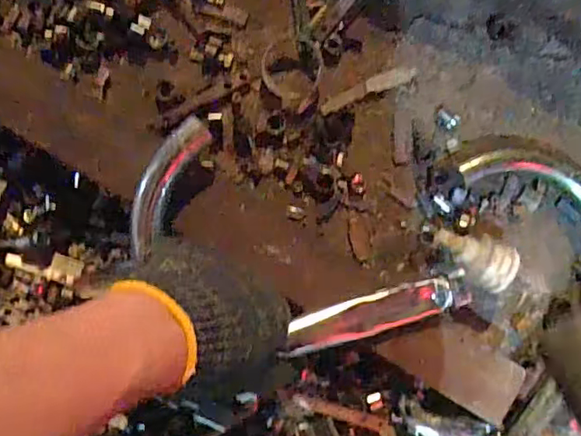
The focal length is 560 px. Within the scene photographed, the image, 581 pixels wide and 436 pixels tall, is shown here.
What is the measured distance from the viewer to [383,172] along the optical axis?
0.461 metres

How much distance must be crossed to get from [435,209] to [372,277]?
77mm

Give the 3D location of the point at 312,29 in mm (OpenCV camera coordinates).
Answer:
(17, -149, 444)

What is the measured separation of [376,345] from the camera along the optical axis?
1.384 ft

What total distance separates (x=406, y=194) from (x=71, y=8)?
0.298 metres

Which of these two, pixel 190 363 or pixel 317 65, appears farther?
pixel 317 65

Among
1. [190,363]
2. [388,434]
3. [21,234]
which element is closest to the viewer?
[190,363]

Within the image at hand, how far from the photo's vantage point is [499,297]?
0.485 meters

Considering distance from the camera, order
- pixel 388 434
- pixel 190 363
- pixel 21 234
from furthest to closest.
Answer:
pixel 388 434, pixel 21 234, pixel 190 363

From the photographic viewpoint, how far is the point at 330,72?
1.477 feet

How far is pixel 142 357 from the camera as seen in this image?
273 mm

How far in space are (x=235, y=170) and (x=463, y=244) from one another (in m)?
0.190

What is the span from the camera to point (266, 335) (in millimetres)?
432

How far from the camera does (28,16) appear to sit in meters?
0.420

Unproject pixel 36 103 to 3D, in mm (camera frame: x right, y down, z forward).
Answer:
(-190, -85, 419)

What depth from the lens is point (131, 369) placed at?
0.264m

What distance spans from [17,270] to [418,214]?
12.47 inches

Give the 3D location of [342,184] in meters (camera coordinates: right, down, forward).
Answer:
(0.042, -0.027, 0.456)

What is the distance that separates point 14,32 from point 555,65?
1.411 ft

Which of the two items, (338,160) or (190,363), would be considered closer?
(190,363)

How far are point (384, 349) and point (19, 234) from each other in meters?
0.286

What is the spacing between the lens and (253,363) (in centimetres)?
43.4
